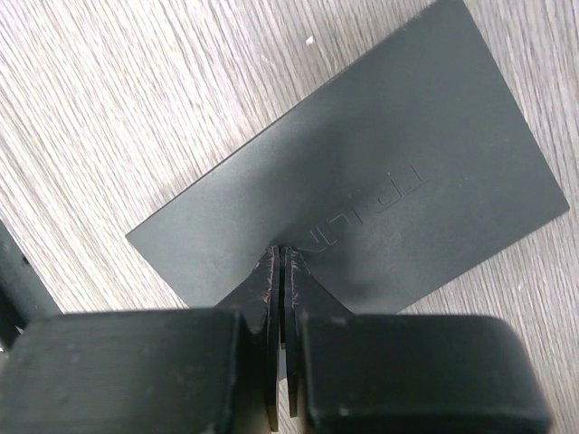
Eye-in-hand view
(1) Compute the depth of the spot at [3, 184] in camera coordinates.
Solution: The spot at [3, 184] sits about 6.8 in away.
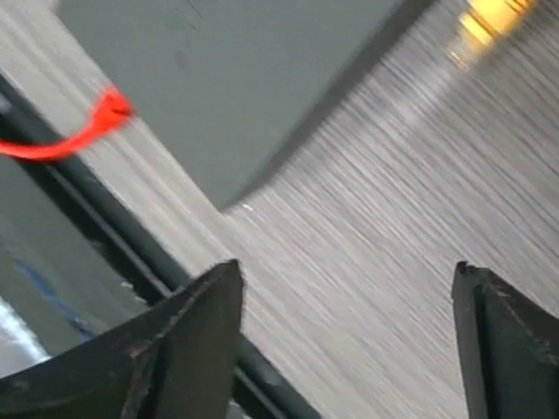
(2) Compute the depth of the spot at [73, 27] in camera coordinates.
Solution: The spot at [73, 27] sits about 9.3 in away.
